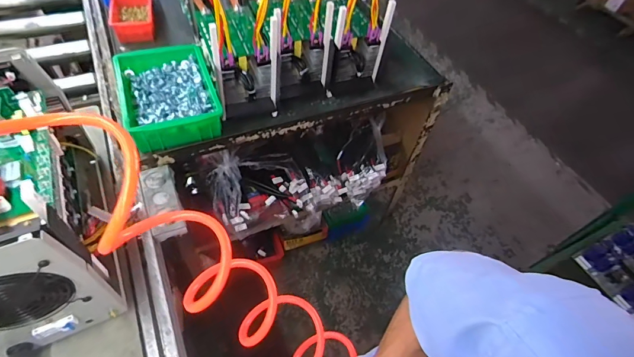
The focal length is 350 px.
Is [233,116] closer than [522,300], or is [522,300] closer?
[522,300]

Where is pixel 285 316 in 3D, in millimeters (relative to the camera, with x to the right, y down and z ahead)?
(-112, 494, 1270)

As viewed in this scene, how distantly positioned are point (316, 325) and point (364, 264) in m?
1.08

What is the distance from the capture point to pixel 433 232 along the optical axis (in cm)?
160.9

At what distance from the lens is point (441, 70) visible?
2576 mm

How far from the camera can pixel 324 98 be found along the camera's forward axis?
2.828 ft

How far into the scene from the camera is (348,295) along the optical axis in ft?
4.43

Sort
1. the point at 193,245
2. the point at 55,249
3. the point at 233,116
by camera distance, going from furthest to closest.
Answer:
the point at 193,245 > the point at 233,116 > the point at 55,249

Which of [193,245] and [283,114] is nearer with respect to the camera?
[283,114]

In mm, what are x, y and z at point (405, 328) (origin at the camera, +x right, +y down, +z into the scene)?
(108, 182, 430)

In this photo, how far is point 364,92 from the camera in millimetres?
880

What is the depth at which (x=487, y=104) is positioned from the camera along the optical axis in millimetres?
2307

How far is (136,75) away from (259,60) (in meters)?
0.30

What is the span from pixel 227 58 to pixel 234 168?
0.33 m

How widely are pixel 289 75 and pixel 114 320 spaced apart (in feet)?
1.85

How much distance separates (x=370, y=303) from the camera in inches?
52.48

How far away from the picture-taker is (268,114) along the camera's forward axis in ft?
2.62

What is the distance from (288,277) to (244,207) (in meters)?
0.52

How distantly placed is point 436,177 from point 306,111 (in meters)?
1.19

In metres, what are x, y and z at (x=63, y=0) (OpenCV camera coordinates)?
(-0.783, -0.551, 1.096)

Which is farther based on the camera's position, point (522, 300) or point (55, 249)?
point (55, 249)

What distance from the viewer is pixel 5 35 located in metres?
0.96

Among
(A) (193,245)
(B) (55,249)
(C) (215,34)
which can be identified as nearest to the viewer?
(B) (55,249)
